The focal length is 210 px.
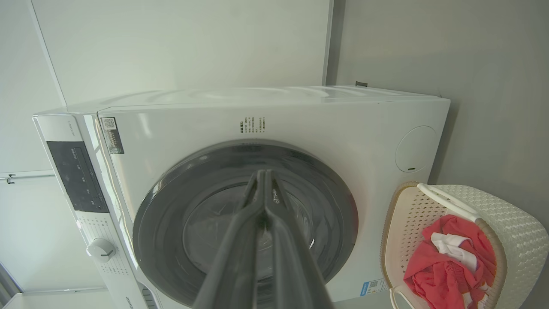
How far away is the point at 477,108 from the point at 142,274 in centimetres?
86.6

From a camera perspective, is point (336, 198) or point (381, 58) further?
point (381, 58)

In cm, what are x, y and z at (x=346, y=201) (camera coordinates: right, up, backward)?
(15.6, -6.4, -46.1)

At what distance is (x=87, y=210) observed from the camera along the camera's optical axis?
478 mm

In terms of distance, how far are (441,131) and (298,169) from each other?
0.34m

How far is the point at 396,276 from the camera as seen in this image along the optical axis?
1.721 ft

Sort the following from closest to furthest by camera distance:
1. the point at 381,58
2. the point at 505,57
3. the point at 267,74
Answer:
1. the point at 505,57
2. the point at 381,58
3. the point at 267,74

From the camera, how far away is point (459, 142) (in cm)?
45.7

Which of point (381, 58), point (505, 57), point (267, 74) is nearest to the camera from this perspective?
point (505, 57)

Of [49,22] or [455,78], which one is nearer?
[455,78]

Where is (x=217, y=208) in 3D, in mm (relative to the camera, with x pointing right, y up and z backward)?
(-132, -83, -484)

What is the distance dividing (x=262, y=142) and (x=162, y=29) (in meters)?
0.83

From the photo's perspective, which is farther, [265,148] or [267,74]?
[267,74]

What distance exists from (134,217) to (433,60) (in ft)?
2.60

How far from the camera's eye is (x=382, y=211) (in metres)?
0.53

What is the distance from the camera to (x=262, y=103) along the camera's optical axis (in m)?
0.41

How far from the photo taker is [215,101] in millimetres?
450

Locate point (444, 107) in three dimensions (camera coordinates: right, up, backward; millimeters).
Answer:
(370, 141, -449)

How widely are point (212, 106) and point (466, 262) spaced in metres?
0.56

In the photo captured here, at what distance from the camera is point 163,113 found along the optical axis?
14.96 inches

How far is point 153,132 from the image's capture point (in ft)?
1.28

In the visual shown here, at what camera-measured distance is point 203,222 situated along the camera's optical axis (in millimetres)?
485

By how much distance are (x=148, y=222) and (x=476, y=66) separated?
2.421 feet
